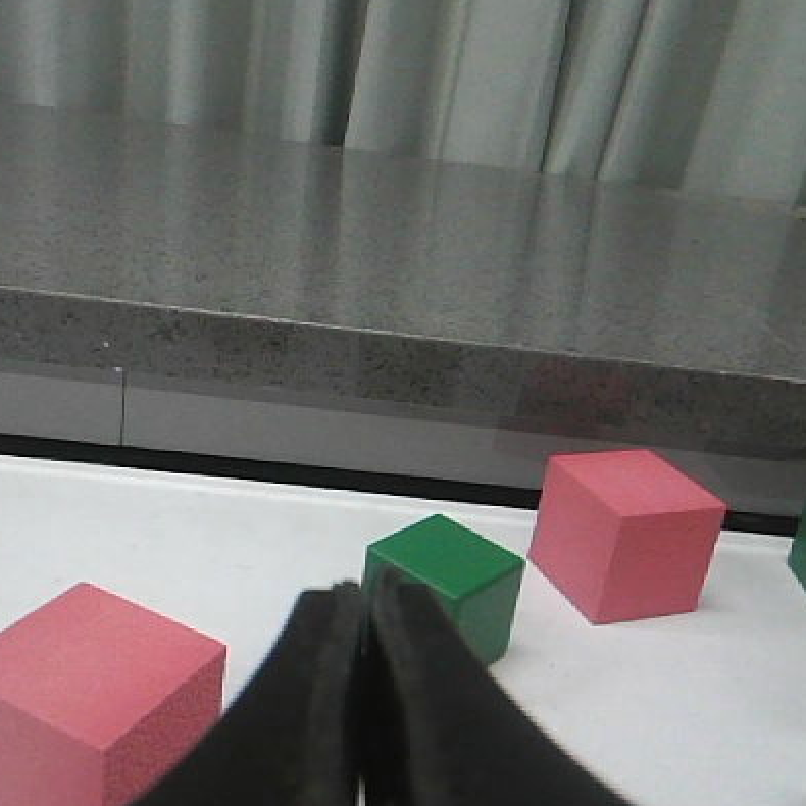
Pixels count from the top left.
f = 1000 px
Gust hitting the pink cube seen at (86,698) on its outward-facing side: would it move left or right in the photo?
right
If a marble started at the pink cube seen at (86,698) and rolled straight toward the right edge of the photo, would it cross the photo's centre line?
yes
